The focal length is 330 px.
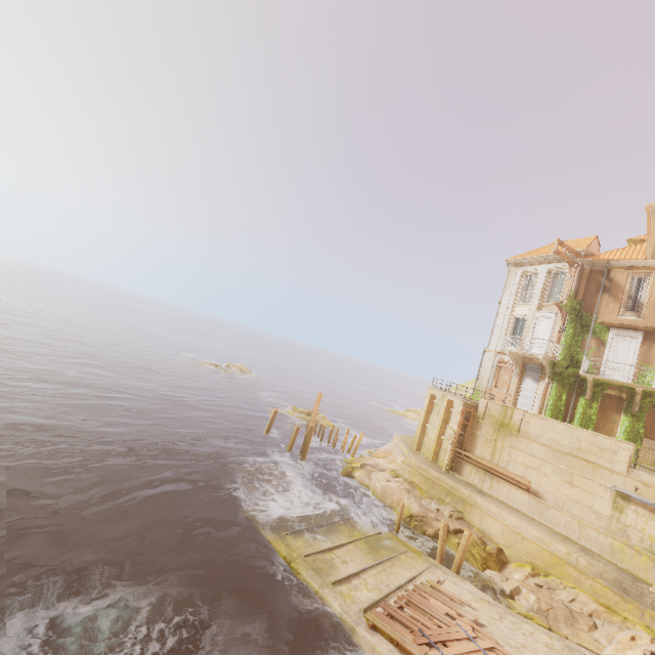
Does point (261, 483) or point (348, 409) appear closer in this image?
point (261, 483)

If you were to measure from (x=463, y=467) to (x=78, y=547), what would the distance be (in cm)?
2120

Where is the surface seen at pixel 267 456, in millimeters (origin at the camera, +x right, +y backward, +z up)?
(-4790, -26203, -10358)

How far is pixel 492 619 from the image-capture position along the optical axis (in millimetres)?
12602

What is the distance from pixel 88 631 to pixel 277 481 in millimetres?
12572

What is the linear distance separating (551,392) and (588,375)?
3039mm

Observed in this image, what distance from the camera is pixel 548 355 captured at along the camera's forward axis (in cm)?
2295

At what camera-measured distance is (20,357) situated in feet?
107

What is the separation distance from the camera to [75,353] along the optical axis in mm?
40844

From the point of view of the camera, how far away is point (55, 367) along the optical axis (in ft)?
108

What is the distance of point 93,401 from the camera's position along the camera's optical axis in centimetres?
2691

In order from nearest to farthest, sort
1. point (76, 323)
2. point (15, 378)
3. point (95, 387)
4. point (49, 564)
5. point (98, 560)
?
point (49, 564) → point (98, 560) → point (15, 378) → point (95, 387) → point (76, 323)

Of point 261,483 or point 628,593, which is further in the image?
point 261,483

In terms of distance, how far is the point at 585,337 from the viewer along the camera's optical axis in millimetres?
23203

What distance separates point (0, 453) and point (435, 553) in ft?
76.5

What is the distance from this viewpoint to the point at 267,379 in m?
66.8

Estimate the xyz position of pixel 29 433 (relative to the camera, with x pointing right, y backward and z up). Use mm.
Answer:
(-17393, -19094, -6176)

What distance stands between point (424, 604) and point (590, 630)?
23.1 feet

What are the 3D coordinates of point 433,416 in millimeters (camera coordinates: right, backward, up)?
(8970, -27734, -7497)

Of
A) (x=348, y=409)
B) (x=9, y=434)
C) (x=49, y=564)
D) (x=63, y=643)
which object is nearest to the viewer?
(x=63, y=643)

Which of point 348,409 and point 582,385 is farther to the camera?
point 348,409

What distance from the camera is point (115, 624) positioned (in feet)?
31.6

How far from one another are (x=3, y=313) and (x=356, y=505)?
63823 mm
